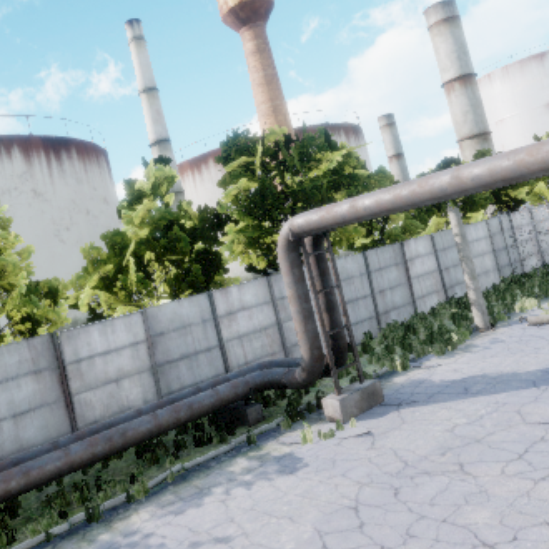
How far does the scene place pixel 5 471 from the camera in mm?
10633

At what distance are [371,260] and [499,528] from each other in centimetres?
1691

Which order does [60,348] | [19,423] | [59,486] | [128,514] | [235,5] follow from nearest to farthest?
[128,514]
[59,486]
[19,423]
[60,348]
[235,5]

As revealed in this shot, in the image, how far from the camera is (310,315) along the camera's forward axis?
47.7 ft

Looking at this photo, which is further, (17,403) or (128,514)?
(17,403)

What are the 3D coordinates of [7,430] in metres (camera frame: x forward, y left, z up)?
(13.22, 7.07, -4.13)

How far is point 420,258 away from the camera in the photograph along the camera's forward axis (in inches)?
1093

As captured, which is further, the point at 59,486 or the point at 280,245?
the point at 280,245

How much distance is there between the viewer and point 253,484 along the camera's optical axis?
444 inches

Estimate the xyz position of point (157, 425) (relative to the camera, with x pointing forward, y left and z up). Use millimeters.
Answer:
(13041, 2965, -3716)

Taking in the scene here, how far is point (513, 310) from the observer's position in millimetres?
24182

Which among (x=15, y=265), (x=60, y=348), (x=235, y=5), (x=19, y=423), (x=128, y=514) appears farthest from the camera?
(x=235, y=5)

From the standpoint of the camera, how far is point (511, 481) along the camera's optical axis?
9847 mm

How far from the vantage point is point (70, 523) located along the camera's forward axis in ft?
34.8

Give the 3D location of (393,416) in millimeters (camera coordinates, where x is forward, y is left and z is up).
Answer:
(13989, -2738, -3443)

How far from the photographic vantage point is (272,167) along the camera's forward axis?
81.7 ft

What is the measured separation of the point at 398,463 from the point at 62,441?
753cm

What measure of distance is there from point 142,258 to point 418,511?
15.4 metres

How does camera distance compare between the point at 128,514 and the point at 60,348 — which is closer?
the point at 128,514

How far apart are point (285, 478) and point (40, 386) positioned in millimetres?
7188

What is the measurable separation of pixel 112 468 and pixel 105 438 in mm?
2007

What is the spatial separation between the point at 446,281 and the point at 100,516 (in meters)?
22.4

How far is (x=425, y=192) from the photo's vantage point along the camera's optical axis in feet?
37.5
